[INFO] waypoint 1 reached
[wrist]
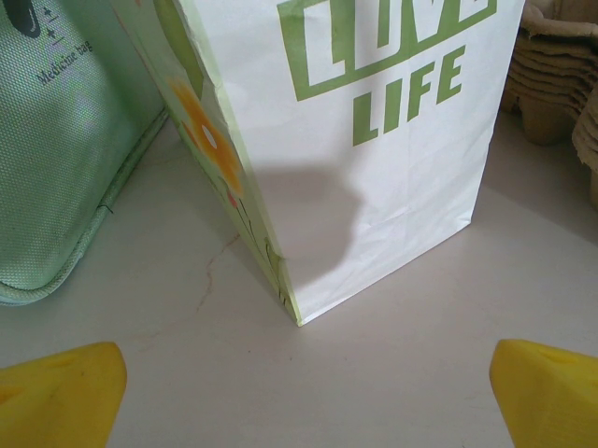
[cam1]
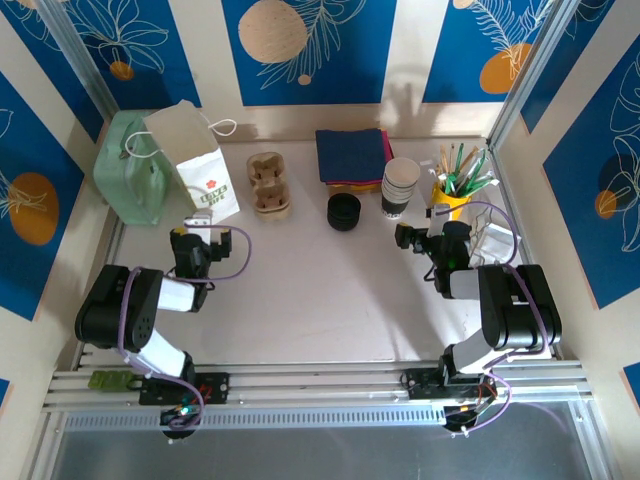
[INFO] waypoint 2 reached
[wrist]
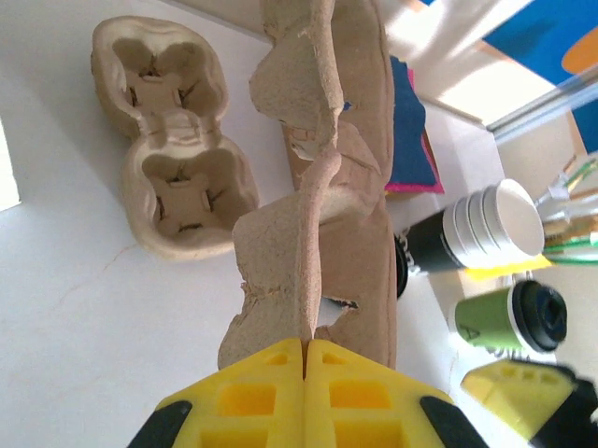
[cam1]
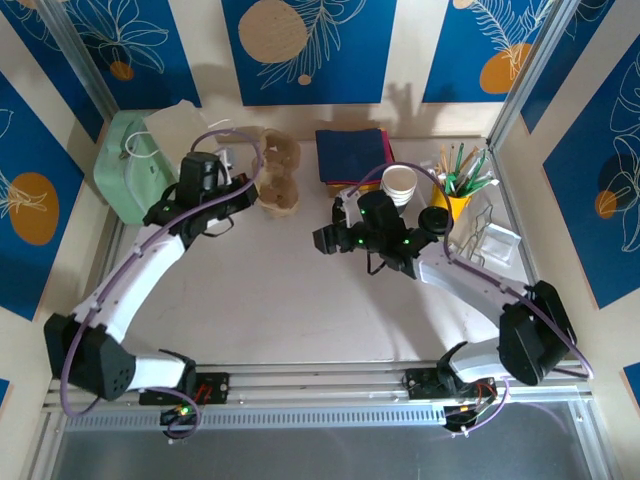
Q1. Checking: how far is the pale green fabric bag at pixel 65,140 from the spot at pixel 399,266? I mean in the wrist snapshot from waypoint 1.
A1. ~0.204 metres

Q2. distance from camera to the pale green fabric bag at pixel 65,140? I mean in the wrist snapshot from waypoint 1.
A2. ~0.216 metres

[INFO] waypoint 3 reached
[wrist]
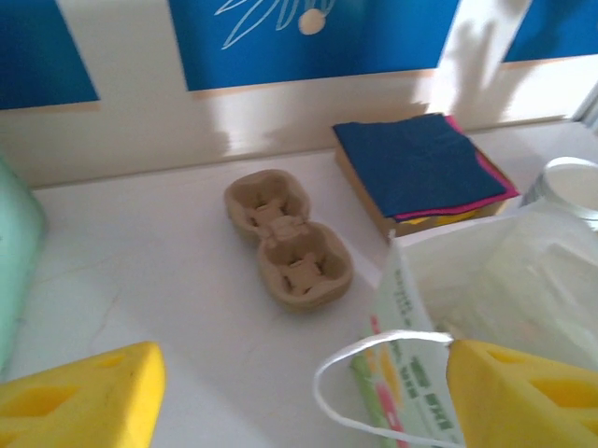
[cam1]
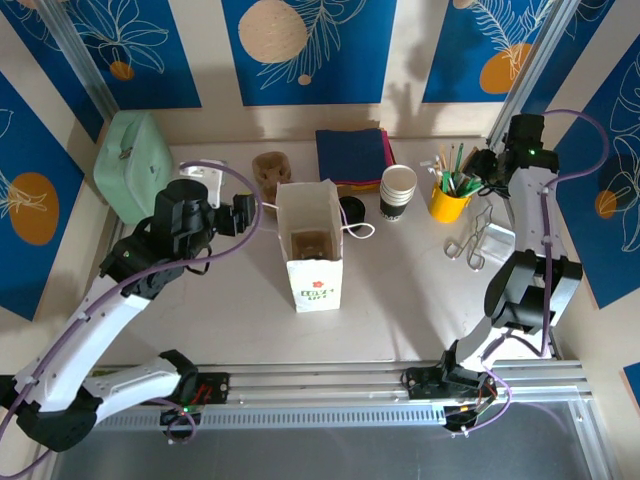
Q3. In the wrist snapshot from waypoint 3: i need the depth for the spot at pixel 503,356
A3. ~0.080 metres

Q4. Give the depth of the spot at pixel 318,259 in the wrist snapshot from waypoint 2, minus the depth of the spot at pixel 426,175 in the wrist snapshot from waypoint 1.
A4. -0.037 metres

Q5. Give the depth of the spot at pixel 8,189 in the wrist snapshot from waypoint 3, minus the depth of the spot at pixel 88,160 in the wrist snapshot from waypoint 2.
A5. 0.123 metres

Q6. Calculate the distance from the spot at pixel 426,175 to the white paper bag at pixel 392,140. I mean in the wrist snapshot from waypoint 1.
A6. ~0.031 metres

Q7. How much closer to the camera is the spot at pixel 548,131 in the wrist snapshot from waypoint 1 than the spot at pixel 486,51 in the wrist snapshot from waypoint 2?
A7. 0.375 metres

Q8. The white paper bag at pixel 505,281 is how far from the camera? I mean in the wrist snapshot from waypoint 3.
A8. ~0.303 metres

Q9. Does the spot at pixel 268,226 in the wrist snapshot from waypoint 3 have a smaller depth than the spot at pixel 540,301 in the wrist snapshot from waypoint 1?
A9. nope

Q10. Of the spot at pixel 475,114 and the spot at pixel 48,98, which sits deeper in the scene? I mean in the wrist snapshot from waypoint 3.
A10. the spot at pixel 475,114

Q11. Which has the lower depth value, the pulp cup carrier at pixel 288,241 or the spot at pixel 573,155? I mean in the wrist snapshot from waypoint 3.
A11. the pulp cup carrier at pixel 288,241

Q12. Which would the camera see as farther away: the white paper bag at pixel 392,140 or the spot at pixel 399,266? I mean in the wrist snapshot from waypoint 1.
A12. the spot at pixel 399,266

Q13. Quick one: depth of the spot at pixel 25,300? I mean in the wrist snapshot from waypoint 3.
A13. ~0.465 metres

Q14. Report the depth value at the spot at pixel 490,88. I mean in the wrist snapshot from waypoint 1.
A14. ~0.134 metres

